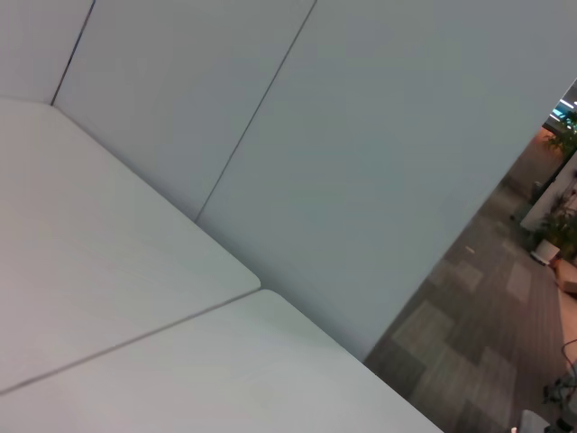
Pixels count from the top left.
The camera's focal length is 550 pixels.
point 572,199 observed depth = 6589 millimeters
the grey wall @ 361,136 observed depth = 853 millimeters
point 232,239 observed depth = 974 millimeters
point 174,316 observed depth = 710 millimeters
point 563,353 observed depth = 3745 millimeters
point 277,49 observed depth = 890 millimeters
